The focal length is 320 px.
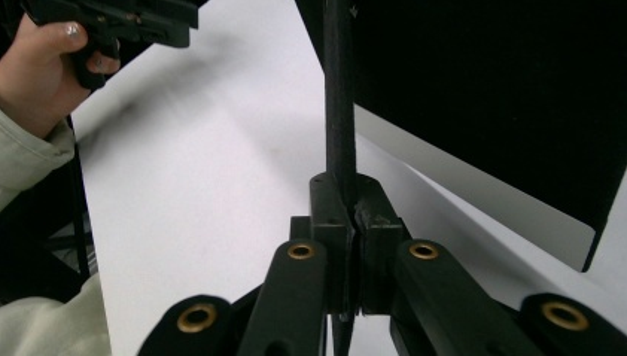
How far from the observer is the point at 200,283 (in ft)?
0.694

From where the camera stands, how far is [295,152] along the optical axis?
24.1 centimetres

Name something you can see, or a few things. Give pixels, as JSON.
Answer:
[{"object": "thin black strut", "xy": [340, 110]}]

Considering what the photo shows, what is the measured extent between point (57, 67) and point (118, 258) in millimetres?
197

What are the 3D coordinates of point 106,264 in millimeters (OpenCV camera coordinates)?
(-167, 70, 260)

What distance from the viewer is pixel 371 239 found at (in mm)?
77

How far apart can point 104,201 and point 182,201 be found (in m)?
0.104

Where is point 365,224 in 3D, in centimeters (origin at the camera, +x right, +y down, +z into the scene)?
(1.3, 1.1, 7.9)

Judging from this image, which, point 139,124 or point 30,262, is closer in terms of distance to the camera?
point 139,124

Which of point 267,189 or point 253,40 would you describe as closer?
point 267,189

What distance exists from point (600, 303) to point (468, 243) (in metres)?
0.052

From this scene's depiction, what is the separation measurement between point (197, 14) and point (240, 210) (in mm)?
226

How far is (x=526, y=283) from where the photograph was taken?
141 mm

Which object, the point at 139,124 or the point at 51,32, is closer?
the point at 51,32

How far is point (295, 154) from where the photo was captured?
0.241 metres

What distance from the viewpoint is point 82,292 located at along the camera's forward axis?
0.938 feet

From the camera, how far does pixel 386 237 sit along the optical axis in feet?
0.251

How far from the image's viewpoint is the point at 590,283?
13.1 centimetres
